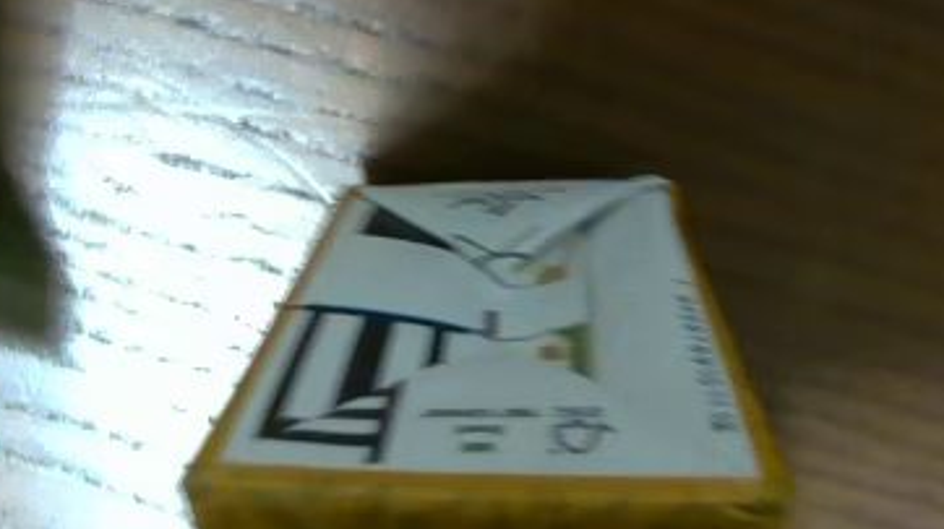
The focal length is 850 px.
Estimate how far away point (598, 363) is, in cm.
6.5
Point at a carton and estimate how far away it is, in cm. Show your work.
Pixel: (488, 483)
Endpoints: (191, 499), (788, 487)
Span in pixels = sqrt((788 - 191)^2 + (499 - 487)^2) = 597 px
Physical span: about 3.7 cm
Distance from the camera = focal length * physical span / span in pixels = 850 * 3.7 / 597 = 5.3 cm
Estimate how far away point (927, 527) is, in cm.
12.7
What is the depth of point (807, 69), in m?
0.095
